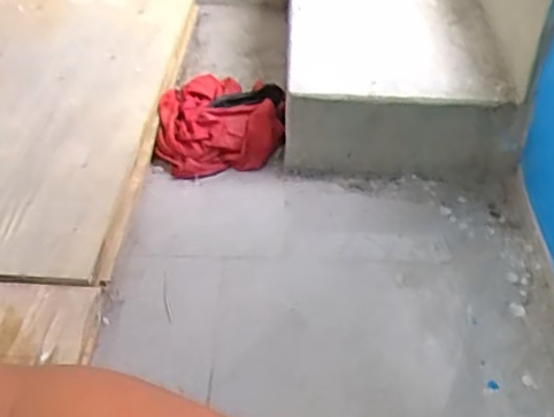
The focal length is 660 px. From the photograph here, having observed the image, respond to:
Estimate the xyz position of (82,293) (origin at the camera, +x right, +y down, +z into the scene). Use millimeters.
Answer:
(-284, 124, 964)

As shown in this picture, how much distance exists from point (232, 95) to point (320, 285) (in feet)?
1.642

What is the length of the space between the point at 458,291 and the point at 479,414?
0.705ft

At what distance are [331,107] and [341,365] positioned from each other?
452mm

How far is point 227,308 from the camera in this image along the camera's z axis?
1.095m

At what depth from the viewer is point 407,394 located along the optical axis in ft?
3.209

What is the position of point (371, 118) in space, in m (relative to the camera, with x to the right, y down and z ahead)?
(0.171, -0.162, 1.191)

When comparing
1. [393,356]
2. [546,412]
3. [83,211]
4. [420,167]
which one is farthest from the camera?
[420,167]

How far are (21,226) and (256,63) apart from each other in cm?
78.9

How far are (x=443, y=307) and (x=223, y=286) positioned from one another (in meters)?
0.358

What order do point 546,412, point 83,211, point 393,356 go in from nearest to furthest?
point 546,412
point 393,356
point 83,211

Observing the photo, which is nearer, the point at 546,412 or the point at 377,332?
the point at 546,412

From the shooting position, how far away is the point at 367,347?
1.028 meters

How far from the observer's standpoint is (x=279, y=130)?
4.373 ft

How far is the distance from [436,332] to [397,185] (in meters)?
0.361

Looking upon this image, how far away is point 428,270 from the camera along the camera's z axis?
1114 mm

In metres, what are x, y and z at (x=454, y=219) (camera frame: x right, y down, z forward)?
(0.322, 0.021, 1.200)

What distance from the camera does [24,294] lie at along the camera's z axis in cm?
96.6

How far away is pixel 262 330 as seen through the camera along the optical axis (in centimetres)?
107.5

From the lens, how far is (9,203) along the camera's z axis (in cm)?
105.7

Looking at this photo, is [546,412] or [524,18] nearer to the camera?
[546,412]

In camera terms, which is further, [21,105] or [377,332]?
[21,105]

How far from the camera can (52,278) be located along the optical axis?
971 mm
